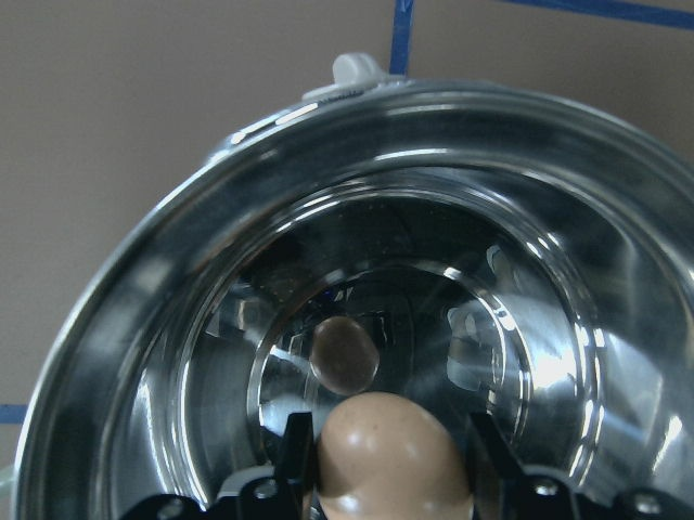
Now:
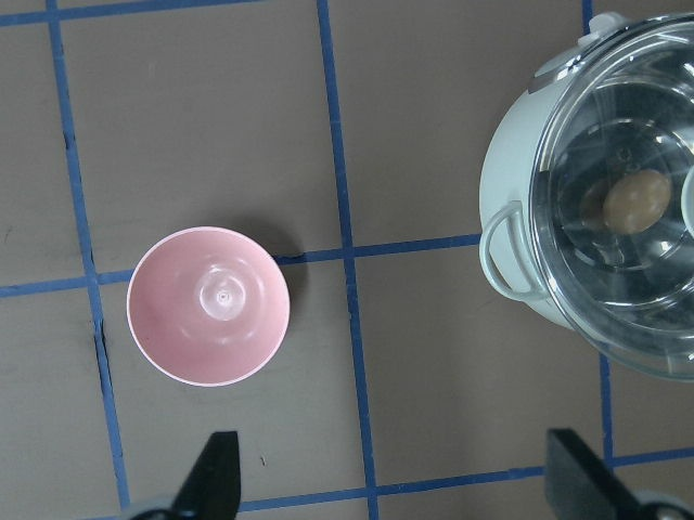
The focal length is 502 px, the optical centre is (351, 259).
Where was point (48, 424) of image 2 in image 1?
out of view
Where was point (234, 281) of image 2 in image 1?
out of view
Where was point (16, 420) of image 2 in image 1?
out of view
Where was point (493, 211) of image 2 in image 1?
hidden
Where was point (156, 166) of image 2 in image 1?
out of view
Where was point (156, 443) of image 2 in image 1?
out of view
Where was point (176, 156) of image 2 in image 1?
out of view
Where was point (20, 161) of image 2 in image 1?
out of view
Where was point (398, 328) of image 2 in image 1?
out of view
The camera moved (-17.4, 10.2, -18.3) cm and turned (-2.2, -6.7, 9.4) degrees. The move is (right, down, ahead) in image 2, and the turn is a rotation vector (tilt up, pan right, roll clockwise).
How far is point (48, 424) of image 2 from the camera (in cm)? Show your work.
In image 1: out of view, so can't triangulate
Depth ~ 47.4 cm
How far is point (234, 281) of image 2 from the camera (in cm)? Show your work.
In image 1: out of view, so can't triangulate
Depth ~ 45.9 cm
